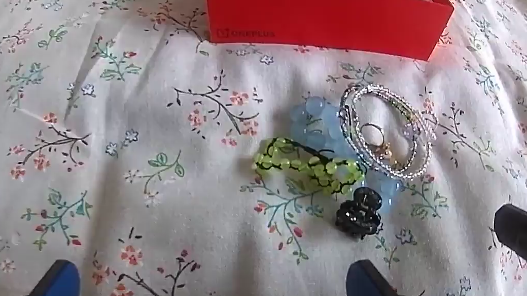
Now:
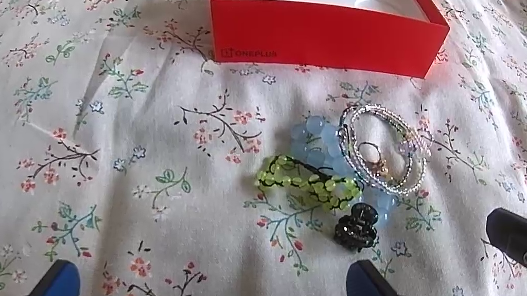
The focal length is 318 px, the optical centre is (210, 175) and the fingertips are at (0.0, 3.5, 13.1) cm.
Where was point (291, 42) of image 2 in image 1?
[289, 22]
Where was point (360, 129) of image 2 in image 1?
[362, 110]
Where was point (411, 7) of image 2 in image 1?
out of view
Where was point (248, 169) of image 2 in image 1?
[245, 152]
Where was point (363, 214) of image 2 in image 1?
[366, 198]
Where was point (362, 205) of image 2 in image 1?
[365, 190]
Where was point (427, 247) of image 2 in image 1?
[434, 235]
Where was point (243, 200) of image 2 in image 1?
[239, 184]
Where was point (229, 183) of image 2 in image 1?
[225, 166]
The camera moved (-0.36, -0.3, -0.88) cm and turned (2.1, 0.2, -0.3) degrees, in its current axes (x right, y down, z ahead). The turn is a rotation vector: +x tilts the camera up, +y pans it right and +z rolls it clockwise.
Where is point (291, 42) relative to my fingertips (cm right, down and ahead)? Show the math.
Match in image 1: (289, 22)
Lens distortion: too large to triangulate
Estimated depth ≈ 20.6 cm
Right of the camera ≈ 5.7 cm
Down from the camera ≈ -9.4 cm
From the fingertips = (right, down, depth) − fingertips = (5.7, -9.4, 20.6) − (0.0, 3.5, 13.1) = (5.7, -12.9, 7.5) cm
Is that point where the fingertips would close? no
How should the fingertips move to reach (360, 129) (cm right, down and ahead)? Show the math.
Match in image 1: (362, 110)
Lens distortion: too large to triangulate
Estimated depth ≈ 19.0 cm
Right of the camera ≈ 9.8 cm
Down from the camera ≈ -3.0 cm
From the fingertips = (right, down, depth) − fingertips = (9.8, -3.0, 19.0) − (0.0, 3.5, 13.1) = (9.8, -6.5, 5.9) cm
Is that point where the fingertips would close? no
